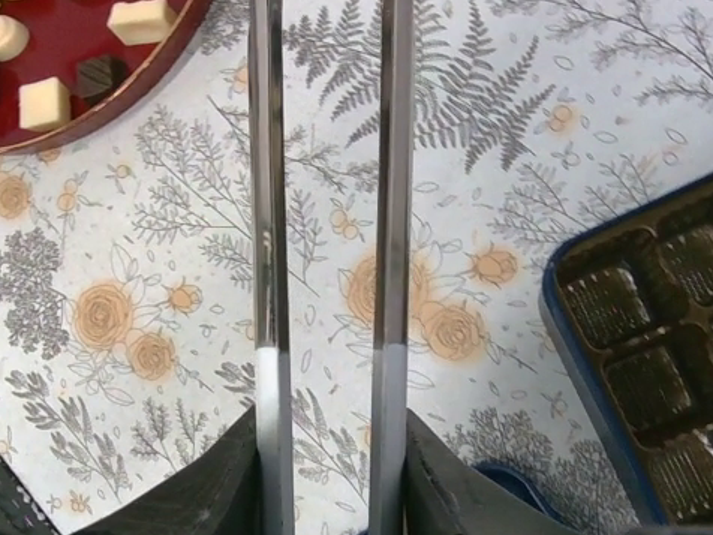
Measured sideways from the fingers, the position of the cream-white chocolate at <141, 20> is 11.1 centimeters left.
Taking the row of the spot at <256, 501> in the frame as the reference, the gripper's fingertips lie above it.
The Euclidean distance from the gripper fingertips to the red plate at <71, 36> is 36.8 centimeters.
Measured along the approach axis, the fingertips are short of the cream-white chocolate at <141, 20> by 29.6 centimeters.
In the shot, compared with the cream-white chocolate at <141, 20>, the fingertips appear lower.
